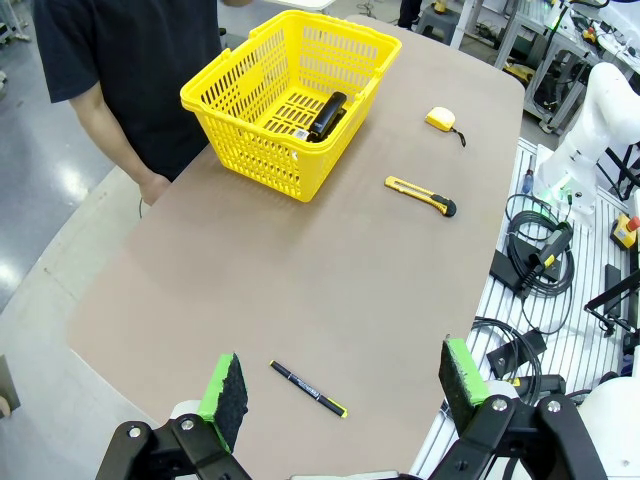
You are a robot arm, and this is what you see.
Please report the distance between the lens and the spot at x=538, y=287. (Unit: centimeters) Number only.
73.1
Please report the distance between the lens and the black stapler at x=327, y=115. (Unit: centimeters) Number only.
68.2
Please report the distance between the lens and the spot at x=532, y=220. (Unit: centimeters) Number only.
83.5
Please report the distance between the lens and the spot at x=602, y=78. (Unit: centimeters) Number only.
56.9
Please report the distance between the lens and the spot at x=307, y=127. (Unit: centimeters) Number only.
72.3
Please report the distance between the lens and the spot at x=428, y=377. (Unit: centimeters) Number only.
51.0
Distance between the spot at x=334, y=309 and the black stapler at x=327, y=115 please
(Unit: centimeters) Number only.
37.5
